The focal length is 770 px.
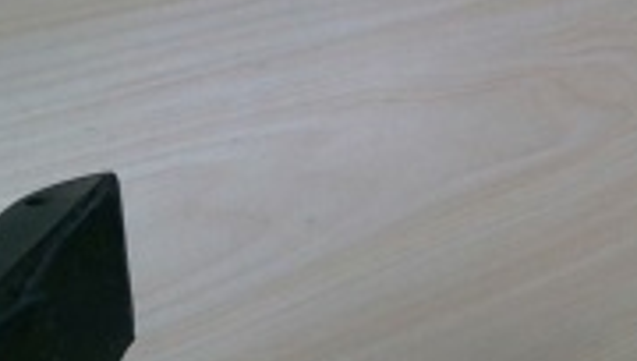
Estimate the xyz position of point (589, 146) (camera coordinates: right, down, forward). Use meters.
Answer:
(0.101, -0.013, 0.279)

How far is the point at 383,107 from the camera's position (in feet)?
0.870

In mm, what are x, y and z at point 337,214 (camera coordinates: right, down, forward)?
(7, 11, 255)

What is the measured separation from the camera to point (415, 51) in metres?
0.271

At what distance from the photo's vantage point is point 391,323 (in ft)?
0.829

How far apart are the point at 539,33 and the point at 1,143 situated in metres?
0.189

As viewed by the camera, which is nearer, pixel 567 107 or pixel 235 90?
pixel 235 90

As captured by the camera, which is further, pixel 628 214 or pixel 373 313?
pixel 628 214

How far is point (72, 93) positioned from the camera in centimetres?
24.5

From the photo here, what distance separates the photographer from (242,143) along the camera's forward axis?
253 mm

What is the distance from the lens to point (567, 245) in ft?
0.887

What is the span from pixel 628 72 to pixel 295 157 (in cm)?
13.5

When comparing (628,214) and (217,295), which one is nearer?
(217,295)

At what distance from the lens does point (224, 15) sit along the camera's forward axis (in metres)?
0.259

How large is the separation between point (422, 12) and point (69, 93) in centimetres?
12.4

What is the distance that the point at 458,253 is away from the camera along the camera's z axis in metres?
0.262

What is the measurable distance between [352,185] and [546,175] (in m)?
0.073

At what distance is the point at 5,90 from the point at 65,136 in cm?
2.3

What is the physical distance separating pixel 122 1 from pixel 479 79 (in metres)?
0.126

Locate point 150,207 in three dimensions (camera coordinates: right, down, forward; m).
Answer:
(-0.052, 0.008, 0.244)

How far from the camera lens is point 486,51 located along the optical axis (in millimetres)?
277
